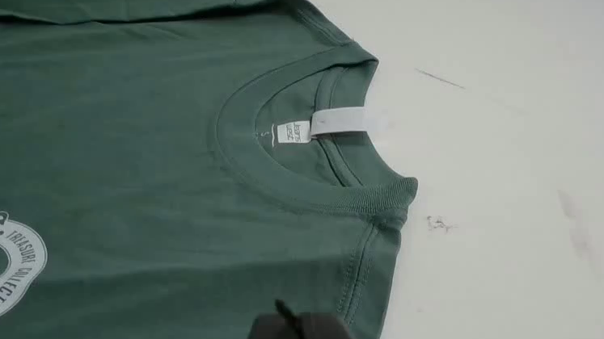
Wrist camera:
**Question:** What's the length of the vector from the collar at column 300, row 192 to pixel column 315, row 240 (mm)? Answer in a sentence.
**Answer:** Between the collar at column 300, row 192 and pixel column 315, row 240, the distance is 46 mm.

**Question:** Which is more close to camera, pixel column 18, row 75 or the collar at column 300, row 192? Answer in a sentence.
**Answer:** Of pixel column 18, row 75 and the collar at column 300, row 192, the one in front from the camera's view is the collar at column 300, row 192.

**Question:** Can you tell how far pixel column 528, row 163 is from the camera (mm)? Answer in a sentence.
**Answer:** The estimated depth of pixel column 528, row 163 from the camera is 468 mm.

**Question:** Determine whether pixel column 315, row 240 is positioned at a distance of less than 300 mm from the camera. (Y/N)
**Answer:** N

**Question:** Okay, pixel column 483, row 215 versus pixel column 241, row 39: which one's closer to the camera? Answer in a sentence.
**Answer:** Checking pixel column 483, row 215 against pixel column 241, row 39, the one with less depth is pixel column 483, row 215.

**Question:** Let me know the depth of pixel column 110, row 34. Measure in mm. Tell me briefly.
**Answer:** Pixel column 110, row 34 sits 606 mm from the camera.

